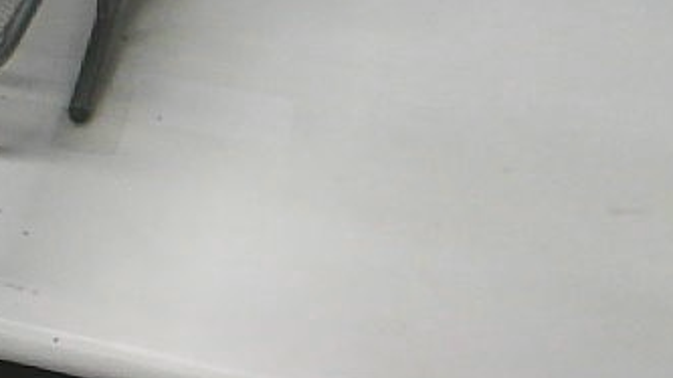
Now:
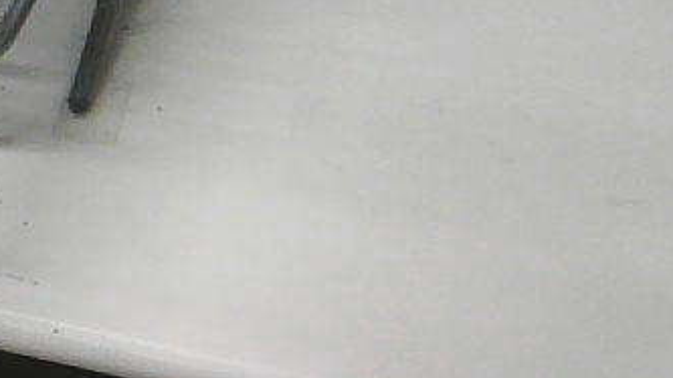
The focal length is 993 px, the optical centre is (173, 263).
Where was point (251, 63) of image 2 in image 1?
[251, 73]
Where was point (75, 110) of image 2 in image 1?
[76, 119]
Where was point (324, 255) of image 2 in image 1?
[324, 264]
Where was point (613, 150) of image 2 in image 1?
[612, 159]
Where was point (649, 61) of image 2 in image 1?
[648, 71]
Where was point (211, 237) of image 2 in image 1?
[211, 246]
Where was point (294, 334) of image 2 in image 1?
[294, 343]
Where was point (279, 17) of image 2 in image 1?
[279, 27]
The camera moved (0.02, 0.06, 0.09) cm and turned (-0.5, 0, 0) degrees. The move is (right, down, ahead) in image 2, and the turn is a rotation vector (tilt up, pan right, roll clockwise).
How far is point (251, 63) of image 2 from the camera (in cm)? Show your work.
In image 1: (251, 73)
Lens distortion: small
With the camera's turn undone = (251, 73) rotated by (0.5, 0, 0) degrees = (251, 64)
Parallax in y = 64 - 63 = 1 px, too small to triangulate
Depth by eye ≈ 47.4 cm
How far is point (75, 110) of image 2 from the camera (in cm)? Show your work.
In image 1: (76, 119)
Lens distortion: small
With the camera's turn undone = (76, 119) rotated by (0.5, 0, 0) degrees = (76, 110)
Parallax in x = 76 - 75 = 1 px, too small to triangulate
Depth by eye ≈ 45.2 cm
